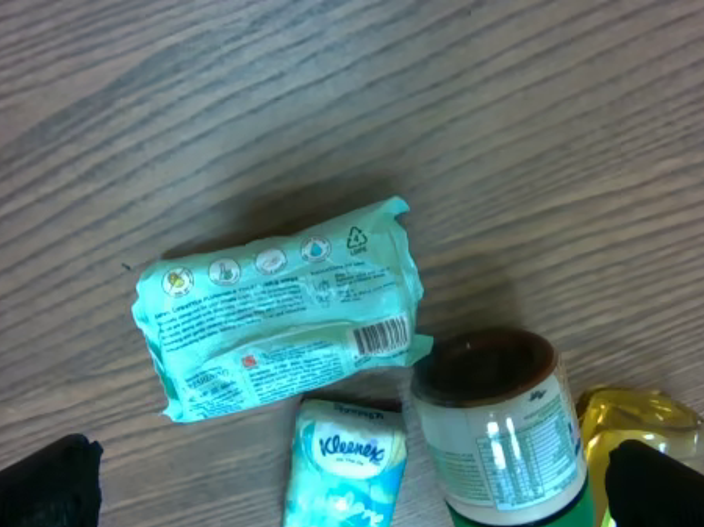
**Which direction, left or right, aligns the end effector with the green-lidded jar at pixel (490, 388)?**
right

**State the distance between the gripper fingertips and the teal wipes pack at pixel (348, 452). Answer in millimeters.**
144 millimeters

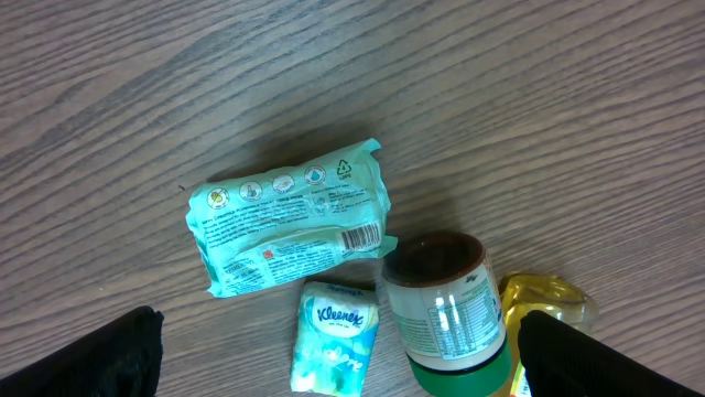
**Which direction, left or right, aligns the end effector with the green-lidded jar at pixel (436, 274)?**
right

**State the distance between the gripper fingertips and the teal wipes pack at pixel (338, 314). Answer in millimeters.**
143 millimeters

